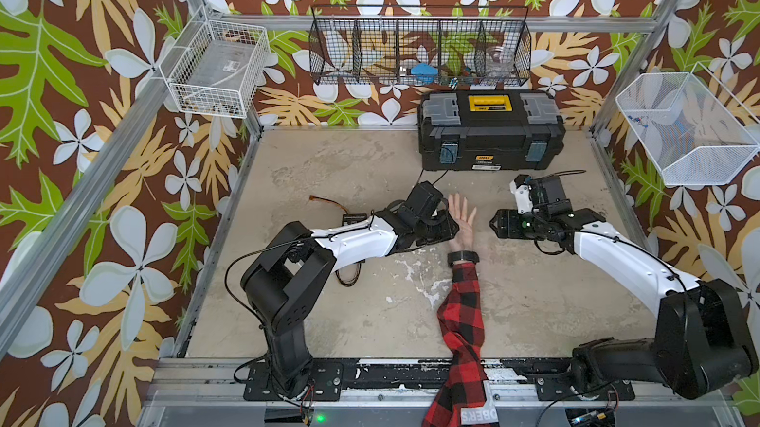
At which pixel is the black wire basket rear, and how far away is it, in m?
(398, 44), 0.984 m
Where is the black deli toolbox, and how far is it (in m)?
(459, 130), 0.987 m
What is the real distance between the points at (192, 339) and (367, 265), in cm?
42.5
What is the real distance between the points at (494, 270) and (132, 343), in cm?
79.9
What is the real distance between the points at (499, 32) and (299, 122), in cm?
72.9
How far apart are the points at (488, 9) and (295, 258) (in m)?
0.78
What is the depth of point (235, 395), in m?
0.74
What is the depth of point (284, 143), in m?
1.22
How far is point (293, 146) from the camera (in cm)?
119.6
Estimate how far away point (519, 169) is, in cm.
110.1
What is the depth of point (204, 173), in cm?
96.8
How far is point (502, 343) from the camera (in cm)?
81.0
